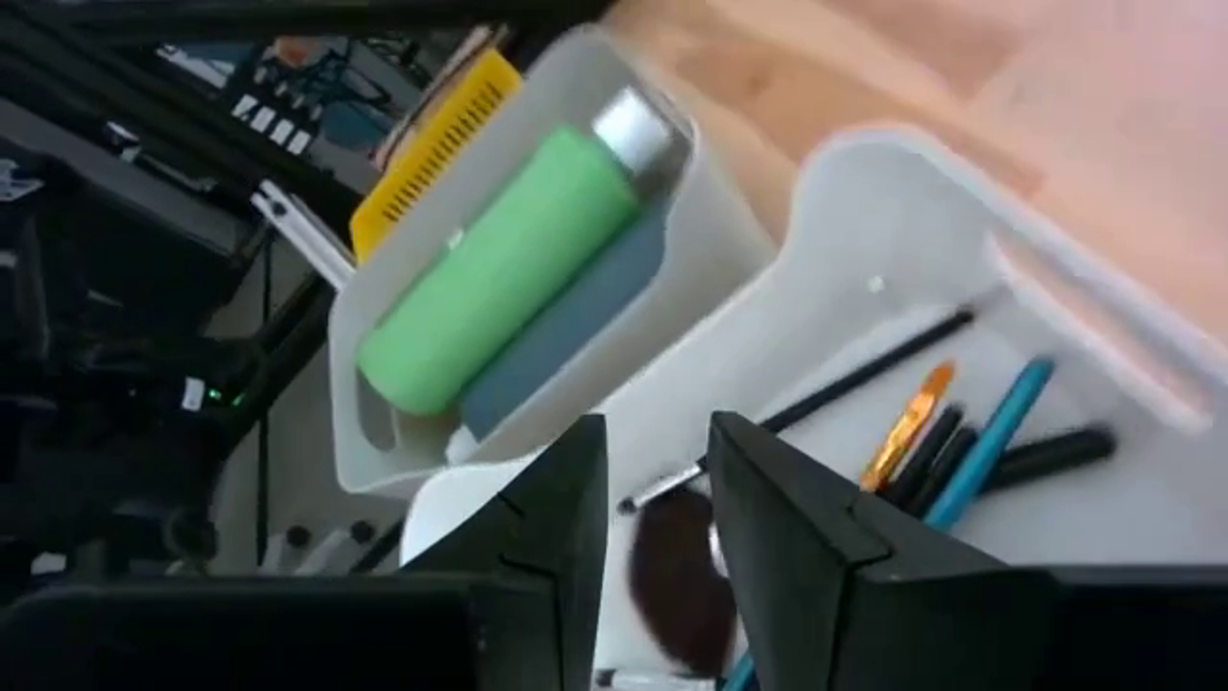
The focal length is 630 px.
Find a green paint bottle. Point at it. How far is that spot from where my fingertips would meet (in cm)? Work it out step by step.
Where the fingertips would meet: pixel (669, 452), depth ≈ 10.9 cm
Green paint bottle: pixel (503, 269), depth ≈ 25.1 cm
Ahead = object depth − fingertip depth = 25.1 − 10.9 = 14.2 cm
Right of the fingertips ≈ -5.3 cm
Down from the fingertips ≈ -4.9 cm
Straight-line distance = √(ahead² + right² + down²) = √(14.2² + (-5.3)² + (-4.9)²) = 15.9 cm
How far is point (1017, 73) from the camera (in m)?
0.228
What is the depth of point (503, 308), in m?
0.258
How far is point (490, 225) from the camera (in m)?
0.250
